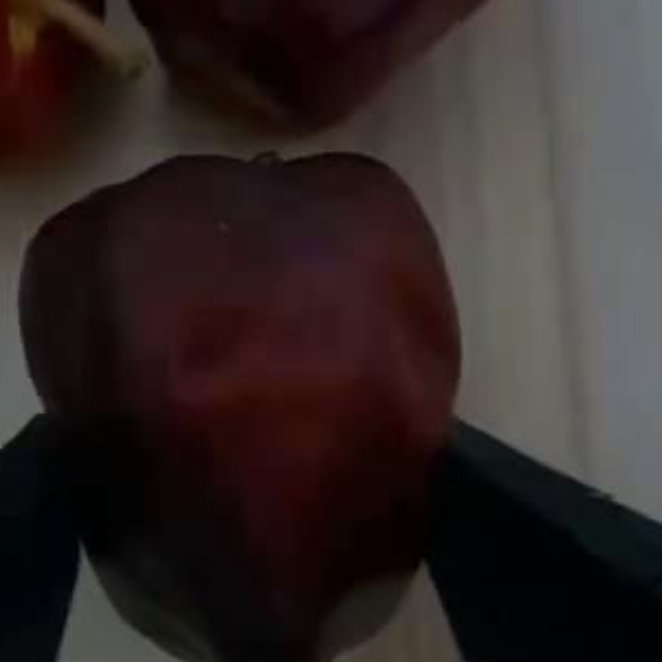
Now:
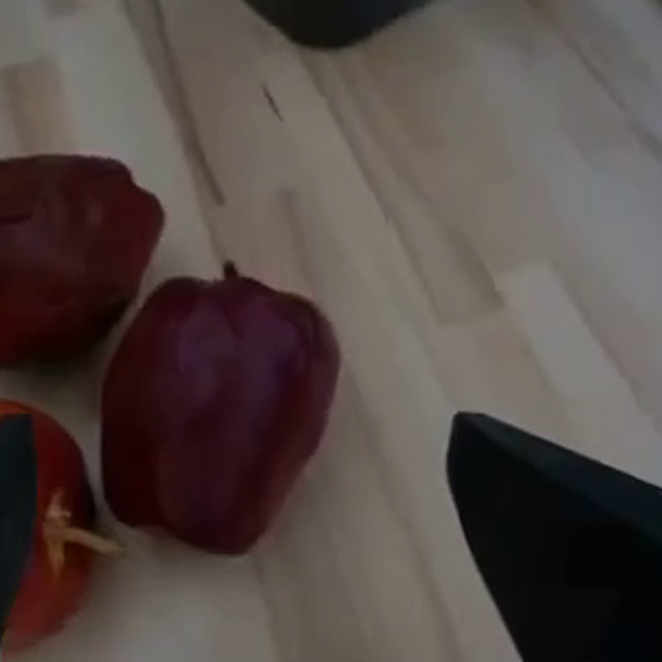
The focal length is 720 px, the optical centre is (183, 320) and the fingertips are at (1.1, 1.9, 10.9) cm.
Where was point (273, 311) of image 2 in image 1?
out of view
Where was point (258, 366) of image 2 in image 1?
out of view
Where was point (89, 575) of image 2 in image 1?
[75, 94]
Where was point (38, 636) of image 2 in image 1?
out of view
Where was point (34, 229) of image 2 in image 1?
out of view
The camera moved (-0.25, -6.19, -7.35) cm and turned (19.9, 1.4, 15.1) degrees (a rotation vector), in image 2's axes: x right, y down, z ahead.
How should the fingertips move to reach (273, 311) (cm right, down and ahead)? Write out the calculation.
In image 1: out of view, so can't triangulate
Estimated depth ~ 20.7 cm
Right of the camera = (x - centre x) * depth / focal length = (273 - 183) * 20.7 / 720 = 2.6 cm
Down from the camera = (y - centre y) * depth / focal length = (311 - 320) * 20.7 / 720 = -0.3 cm
Offset = (right, down, depth) - fingertips = (2.6, -0.3, 20.7) - (1.1, 1.9, 10.9) = (1.5, -2.2, 9.8) cm
Between the fingers? no
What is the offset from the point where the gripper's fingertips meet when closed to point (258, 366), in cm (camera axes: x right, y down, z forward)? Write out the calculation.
In image 1: out of view, so can't triangulate
Estimated depth ~ 19.9 cm
Right of the camera = (x - centre x) * depth / focal length = (258 - 183) * 19.9 / 720 = 2.1 cm
Down from the camera = (y - centre y) * depth / focal length = (366 - 320) * 19.9 / 720 = 1.3 cm
Offset = (right, down, depth) - fingertips = (2.1, 1.3, 19.9) - (1.1, 1.9, 10.9) = (1.0, -0.6, 9.0) cm
Between the fingers? no
